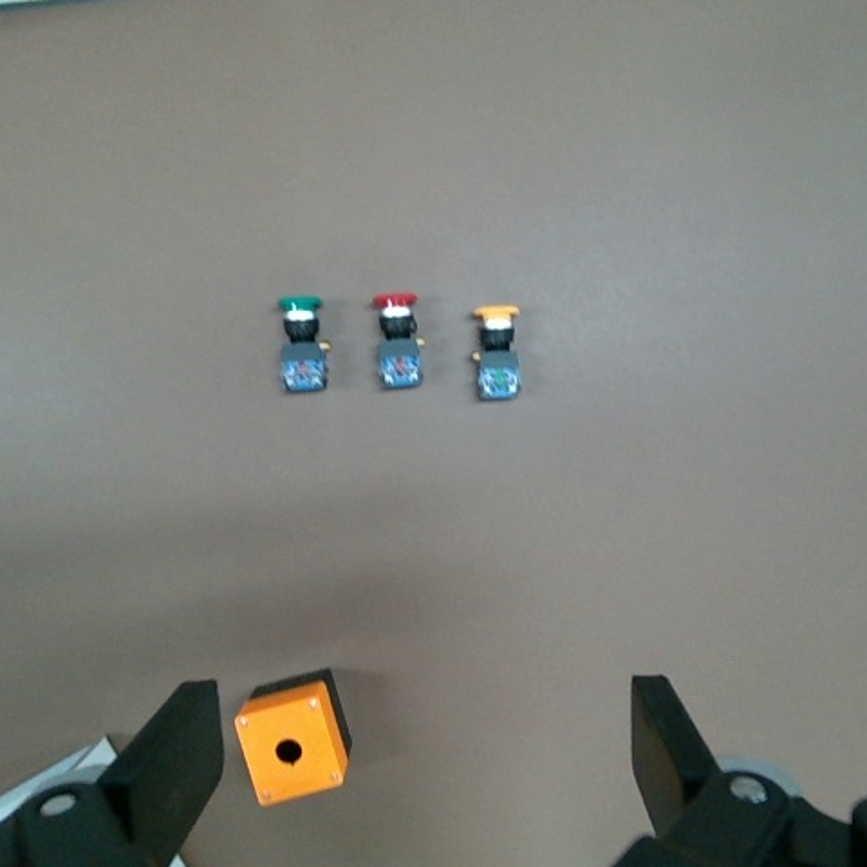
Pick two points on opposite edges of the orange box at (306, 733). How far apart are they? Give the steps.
Physical size ≈ 8.4 cm
Edges: (244, 752), (345, 723)
Apparent size = √((345 - 244)² + (752 - 723)²) = 105 px
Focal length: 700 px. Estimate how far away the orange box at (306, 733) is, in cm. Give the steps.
Depth = focal length × physical size / apparent size = 700 × 8.4 / 105 = 56.0 cm
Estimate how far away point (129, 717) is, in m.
0.627
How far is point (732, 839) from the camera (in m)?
0.094
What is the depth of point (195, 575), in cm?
62.0
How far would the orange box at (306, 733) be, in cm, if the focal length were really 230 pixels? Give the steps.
Depth = focal length × physical size / apparent size = 230 × 8.4 / 105 = 18.4 cm
